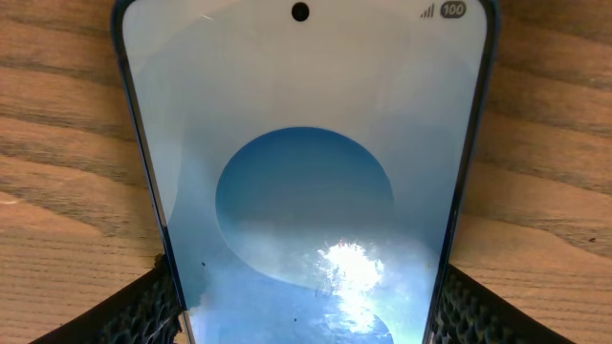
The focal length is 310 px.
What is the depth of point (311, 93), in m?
0.064
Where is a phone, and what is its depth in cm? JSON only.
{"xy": [307, 99], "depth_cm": 6.4}
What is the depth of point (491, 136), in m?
0.078
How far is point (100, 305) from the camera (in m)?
0.066
